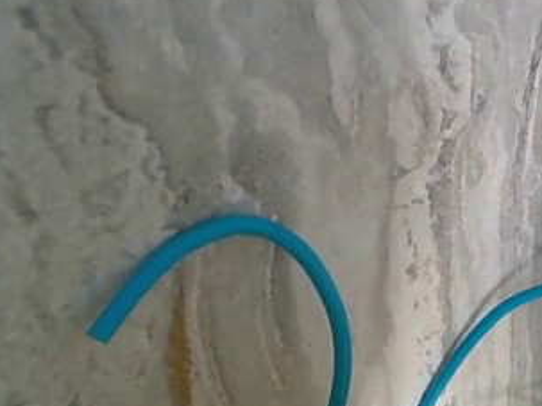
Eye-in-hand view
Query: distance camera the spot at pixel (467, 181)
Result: 9.0 cm
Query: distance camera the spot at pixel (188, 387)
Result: 7.3 cm
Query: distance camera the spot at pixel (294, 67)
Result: 6.4 cm
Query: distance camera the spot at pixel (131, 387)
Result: 6.7 cm
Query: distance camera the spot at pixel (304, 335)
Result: 8.2 cm
